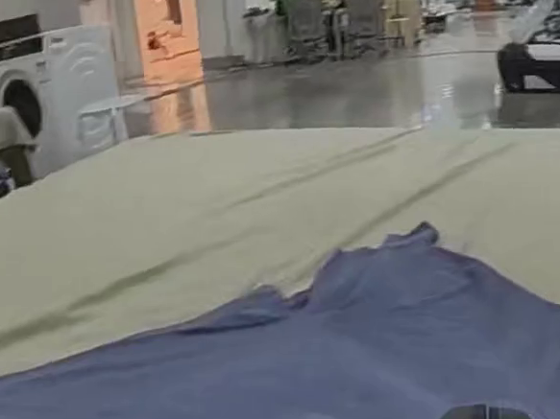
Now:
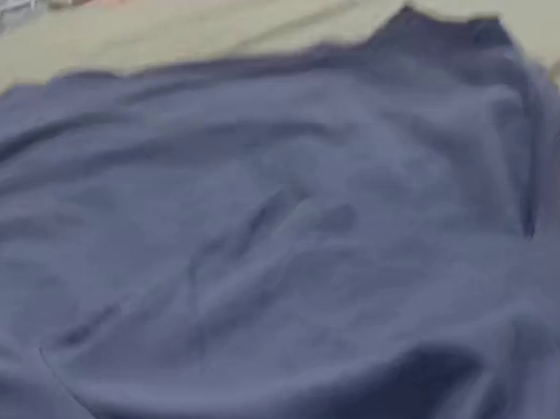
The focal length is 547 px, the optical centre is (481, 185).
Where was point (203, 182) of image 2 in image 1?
[408, 384]
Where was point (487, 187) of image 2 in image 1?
out of view
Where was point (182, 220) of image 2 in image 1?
out of view
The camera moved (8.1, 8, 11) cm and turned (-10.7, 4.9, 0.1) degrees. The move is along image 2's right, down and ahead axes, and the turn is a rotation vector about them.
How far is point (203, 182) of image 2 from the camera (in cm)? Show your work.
In image 1: (408, 384)
Lens distortion: too large to triangulate
Depth by eye ≈ 31.4 cm
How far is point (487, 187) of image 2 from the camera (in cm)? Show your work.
In image 1: out of view, so can't triangulate
Depth by eye ≈ 29.6 cm
